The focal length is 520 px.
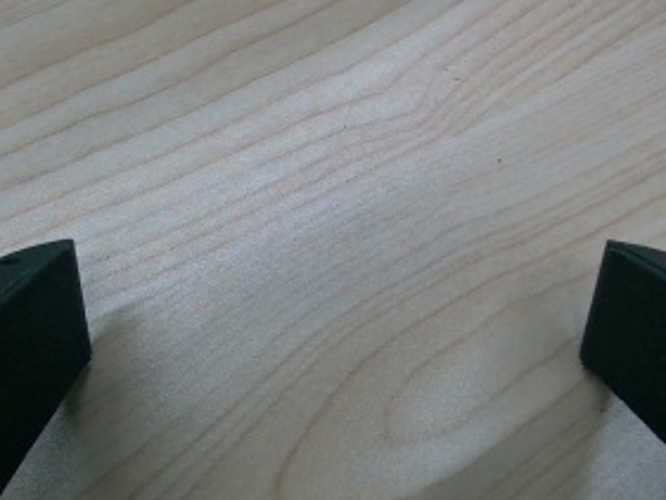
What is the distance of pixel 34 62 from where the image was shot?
0.514 feet

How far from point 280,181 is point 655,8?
0.488 feet

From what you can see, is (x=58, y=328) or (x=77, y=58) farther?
(x=77, y=58)

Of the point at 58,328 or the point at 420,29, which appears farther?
the point at 420,29

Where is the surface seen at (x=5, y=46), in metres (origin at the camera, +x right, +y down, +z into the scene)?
(-0.106, -0.066, 0.158)

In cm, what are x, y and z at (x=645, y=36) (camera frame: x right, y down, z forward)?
(10.6, -7.3, 18.4)

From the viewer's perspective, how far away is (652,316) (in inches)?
3.43

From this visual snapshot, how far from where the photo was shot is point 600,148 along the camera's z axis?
16.4 cm

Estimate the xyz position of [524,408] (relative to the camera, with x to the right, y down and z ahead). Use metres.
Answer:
(0.048, 0.040, 0.132)

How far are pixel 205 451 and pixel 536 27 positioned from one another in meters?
0.171

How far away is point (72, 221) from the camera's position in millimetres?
138

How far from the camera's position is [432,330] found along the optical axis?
13.8cm

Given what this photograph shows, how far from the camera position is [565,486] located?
0.416 ft

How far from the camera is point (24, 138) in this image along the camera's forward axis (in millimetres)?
146

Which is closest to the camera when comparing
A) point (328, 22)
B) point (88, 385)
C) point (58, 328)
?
point (58, 328)

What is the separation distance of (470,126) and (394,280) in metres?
0.057

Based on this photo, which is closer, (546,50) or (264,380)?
(264,380)

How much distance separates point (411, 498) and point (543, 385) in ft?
0.147

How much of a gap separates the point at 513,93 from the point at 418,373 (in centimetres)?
9.6

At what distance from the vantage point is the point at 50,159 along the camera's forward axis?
144mm

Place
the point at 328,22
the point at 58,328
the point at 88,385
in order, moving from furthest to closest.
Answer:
the point at 328,22
the point at 88,385
the point at 58,328

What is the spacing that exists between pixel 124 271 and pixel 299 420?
6.1 cm

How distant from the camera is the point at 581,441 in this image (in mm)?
131
